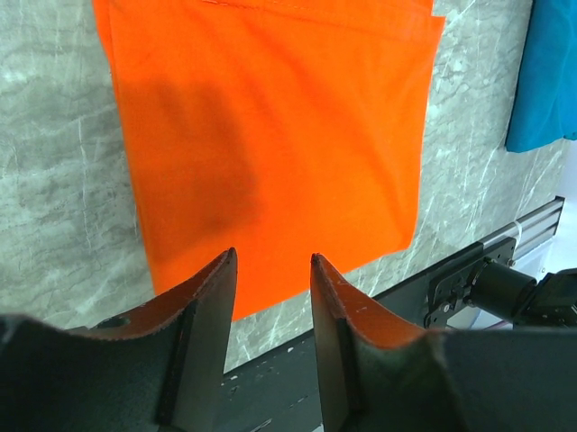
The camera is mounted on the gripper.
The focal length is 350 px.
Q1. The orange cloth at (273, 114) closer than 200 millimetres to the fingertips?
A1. Yes.

